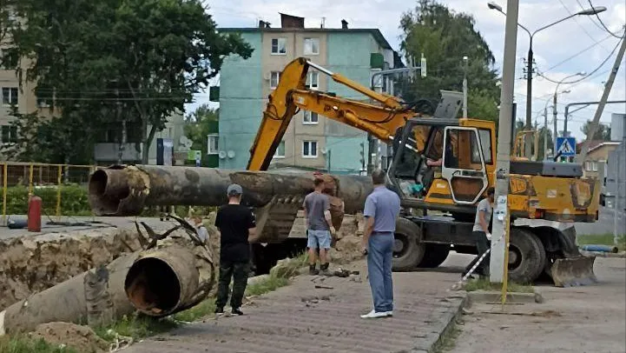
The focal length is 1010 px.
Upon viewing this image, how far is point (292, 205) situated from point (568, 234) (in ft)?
18.5

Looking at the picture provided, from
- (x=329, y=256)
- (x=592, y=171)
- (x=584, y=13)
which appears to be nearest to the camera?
(x=584, y=13)

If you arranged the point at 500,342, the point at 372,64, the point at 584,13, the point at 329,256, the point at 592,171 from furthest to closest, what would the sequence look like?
1. the point at 372,64
2. the point at 592,171
3. the point at 329,256
4. the point at 584,13
5. the point at 500,342

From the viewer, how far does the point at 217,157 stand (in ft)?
238

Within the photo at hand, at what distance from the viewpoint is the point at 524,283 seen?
727 inches

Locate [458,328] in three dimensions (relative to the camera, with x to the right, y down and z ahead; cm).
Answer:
(187, 194, 1299)

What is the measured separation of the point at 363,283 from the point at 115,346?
318 inches

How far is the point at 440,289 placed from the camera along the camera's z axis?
16.3 m

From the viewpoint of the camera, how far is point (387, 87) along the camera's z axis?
77.4 metres

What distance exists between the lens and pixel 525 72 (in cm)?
3756

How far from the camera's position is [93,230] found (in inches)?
1028

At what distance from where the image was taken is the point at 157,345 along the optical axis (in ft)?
31.8

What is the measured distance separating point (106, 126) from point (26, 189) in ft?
111

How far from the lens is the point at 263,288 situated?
15.5 metres

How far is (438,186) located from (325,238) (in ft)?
9.96

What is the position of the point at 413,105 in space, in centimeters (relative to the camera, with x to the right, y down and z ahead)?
(213, -150, 2150)

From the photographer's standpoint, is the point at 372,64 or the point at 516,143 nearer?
the point at 516,143

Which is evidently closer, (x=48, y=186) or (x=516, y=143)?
(x=516, y=143)

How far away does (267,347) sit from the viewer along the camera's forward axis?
9953 mm

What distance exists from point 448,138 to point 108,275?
10.0 m

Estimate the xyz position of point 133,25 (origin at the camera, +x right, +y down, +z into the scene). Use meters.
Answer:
(-10.61, -8.89, 59.88)

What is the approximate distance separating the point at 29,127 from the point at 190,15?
1278 centimetres

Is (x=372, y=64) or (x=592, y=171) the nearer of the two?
(x=592, y=171)
